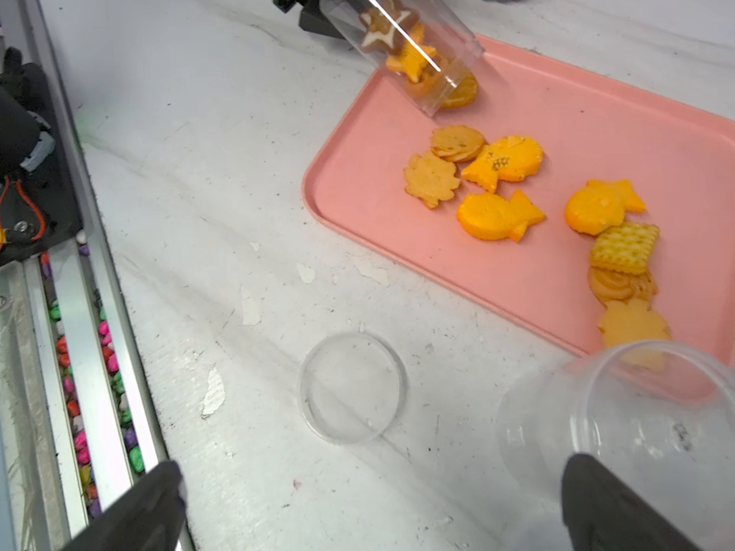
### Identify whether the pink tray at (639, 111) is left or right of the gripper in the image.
Right.

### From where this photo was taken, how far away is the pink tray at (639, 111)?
Roughly 33.2cm.

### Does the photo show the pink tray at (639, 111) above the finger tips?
Yes.

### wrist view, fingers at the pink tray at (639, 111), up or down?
Up.

